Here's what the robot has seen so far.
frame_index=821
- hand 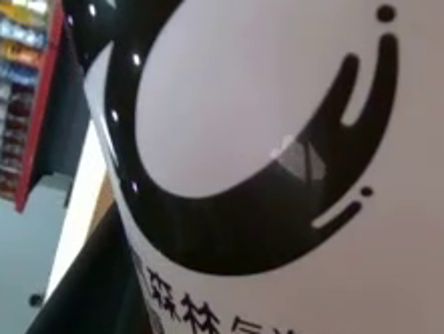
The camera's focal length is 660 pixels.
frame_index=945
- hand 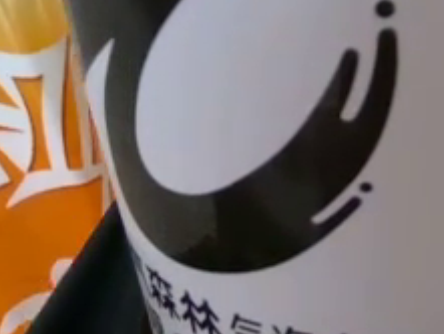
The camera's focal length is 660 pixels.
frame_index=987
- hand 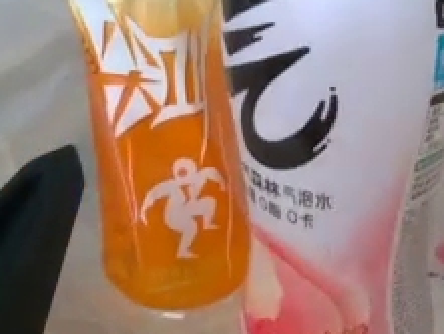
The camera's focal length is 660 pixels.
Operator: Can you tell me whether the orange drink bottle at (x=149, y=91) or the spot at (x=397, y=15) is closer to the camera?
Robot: the spot at (x=397, y=15)
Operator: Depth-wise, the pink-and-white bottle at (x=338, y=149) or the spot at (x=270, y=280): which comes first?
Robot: the pink-and-white bottle at (x=338, y=149)
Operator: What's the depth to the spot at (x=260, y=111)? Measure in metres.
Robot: approx. 0.160 m
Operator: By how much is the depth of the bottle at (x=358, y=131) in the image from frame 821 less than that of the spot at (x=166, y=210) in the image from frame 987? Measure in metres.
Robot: 0.195 m
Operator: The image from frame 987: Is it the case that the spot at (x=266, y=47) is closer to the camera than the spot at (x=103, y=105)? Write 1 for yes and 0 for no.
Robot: 1
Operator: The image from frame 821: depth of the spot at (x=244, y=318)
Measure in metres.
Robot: approx. 0.069 m
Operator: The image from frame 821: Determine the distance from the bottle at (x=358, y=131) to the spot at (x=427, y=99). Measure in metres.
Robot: approx. 0.006 m
